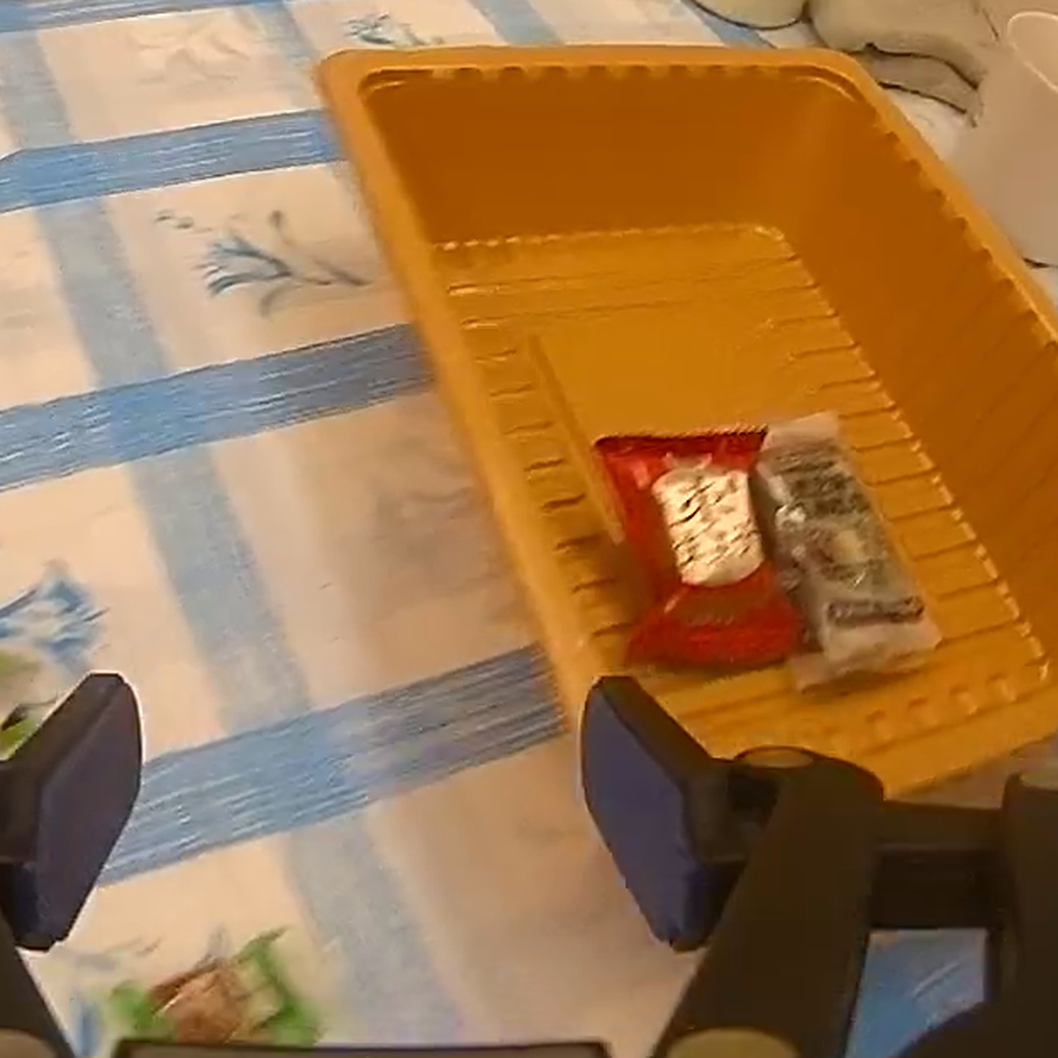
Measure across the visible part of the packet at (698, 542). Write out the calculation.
Real span ~ 6.6 cm
Edges: (683, 436), (717, 666)
Span in pixels = sqrt((717 - 683)**2 + (666 - 436)**2) = 232 px
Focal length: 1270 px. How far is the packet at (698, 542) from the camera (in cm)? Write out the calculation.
Depth = focal length * real span / span in pixels = 1270 * 6.6 / 232 = 36.1 cm
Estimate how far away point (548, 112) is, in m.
0.424
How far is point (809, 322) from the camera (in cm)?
44.3
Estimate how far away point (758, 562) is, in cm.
33.1
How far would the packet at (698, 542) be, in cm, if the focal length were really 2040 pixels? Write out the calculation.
Depth = focal length * real span / span in pixels = 2040 * 6.6 / 232 = 58.0 cm
